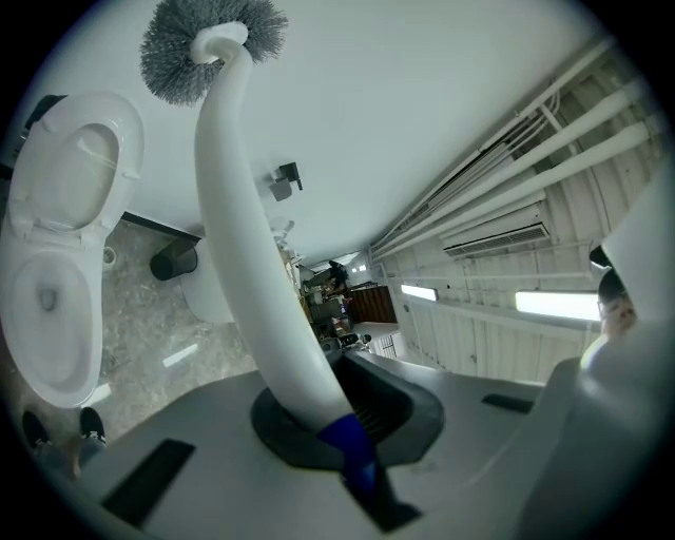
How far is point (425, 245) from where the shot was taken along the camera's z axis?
108.39 inches

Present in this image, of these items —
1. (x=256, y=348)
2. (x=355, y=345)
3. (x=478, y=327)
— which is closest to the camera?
(x=256, y=348)

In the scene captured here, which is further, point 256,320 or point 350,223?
point 350,223

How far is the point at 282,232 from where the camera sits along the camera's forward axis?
1.149 m

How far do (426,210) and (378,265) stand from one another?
108.23 inches

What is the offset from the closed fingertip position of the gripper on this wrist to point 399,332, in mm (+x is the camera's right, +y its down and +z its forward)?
(1655, 1778, 4192)

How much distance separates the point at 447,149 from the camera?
0.974m

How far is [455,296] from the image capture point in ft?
7.604

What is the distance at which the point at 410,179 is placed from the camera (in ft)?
4.669

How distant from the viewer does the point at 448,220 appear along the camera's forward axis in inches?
64.94

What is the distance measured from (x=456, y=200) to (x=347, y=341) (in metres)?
3.148

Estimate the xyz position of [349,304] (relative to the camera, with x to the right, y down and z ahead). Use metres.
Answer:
(0.267, 1.174, 5.321)

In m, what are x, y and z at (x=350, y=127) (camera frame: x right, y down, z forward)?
(0.047, -0.753, 0.674)

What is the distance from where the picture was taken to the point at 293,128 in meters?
0.593

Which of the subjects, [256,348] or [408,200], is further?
[408,200]

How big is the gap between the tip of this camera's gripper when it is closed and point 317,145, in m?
0.998

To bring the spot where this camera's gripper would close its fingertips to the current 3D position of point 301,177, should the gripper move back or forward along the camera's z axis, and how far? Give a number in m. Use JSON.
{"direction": "forward", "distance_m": 0.889}

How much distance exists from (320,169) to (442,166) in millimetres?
1208

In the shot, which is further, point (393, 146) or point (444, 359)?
point (444, 359)

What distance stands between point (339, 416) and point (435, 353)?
413.9 cm

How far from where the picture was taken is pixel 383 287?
4.829m

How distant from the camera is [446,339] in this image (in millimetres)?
2638

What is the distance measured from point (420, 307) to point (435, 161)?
3002 millimetres

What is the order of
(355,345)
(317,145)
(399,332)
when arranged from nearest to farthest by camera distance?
(317,145)
(355,345)
(399,332)

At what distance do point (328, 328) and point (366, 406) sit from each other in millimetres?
4005

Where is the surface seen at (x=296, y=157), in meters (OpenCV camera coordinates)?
(-0.261, -0.655, 0.800)

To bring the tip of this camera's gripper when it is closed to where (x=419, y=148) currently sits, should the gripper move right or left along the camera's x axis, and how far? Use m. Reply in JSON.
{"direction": "right", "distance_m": 0.564}
